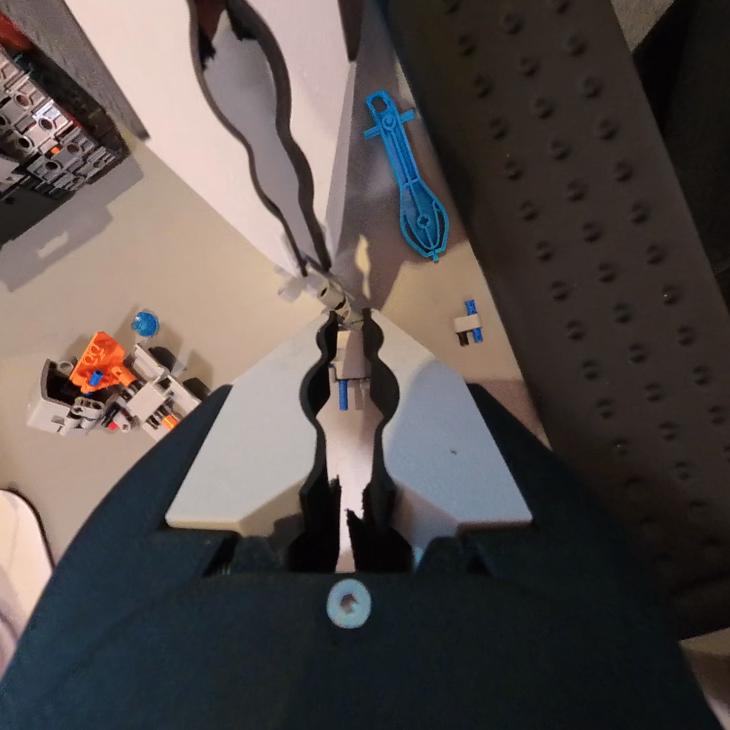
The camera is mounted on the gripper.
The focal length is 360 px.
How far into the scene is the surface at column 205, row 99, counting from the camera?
The distance between the lens and the surface at column 205, row 99 is 92 mm.
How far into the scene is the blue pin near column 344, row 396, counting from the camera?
The distance between the lens and the blue pin near column 344, row 396 is 198 mm.
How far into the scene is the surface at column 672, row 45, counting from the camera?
The distance between the lens and the surface at column 672, row 45 is 213 mm.
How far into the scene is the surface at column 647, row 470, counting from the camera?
The distance between the lens and the surface at column 647, row 470 is 195 mm.
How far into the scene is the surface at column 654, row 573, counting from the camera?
The distance between the lens and the surface at column 654, row 573 is 202 mm.
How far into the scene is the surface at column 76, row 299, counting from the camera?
The distance between the lens and the surface at column 76, row 299 is 233 mm.
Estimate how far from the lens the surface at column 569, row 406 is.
Seen from the camera, the surface at column 569, row 406 lies at a depth of 197 mm.
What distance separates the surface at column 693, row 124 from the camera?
The distance between the lens and the surface at column 693, row 124 is 203 mm.
